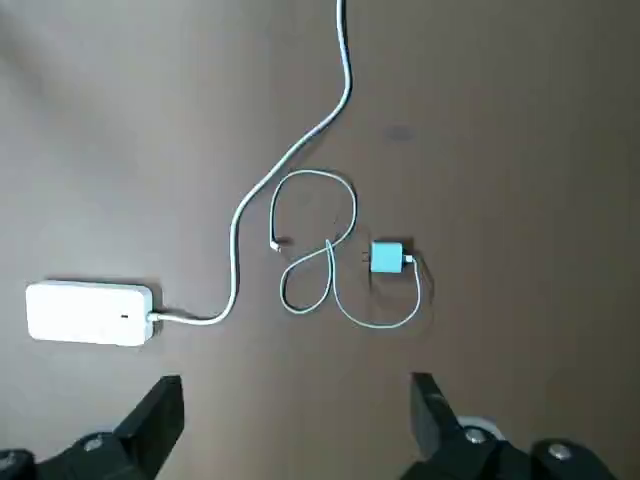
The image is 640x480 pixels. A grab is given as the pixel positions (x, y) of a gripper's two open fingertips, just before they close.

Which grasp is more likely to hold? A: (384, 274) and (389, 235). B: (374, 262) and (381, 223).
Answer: A

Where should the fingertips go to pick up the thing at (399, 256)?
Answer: [[391, 276], [392, 234]]

